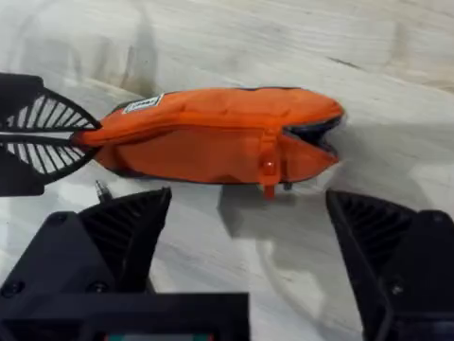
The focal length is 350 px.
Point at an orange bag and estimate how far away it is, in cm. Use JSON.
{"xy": [207, 135], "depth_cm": 26.1}
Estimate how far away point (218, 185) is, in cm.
35.1
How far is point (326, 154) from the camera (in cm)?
26.8
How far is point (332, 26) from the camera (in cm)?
31.9
